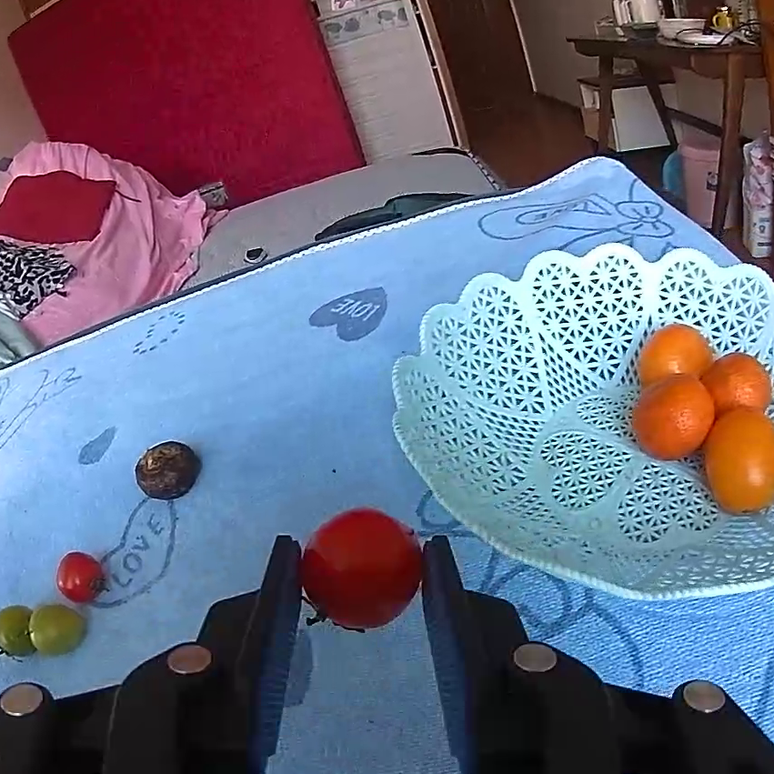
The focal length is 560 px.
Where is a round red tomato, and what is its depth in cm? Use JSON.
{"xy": [361, 567], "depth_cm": 11.5}
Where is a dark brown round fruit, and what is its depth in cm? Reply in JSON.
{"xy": [168, 469], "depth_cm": 31.8}
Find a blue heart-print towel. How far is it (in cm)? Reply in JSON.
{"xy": [273, 401], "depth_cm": 36.5}
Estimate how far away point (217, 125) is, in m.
2.753
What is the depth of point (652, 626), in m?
0.173
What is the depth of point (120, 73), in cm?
258.5
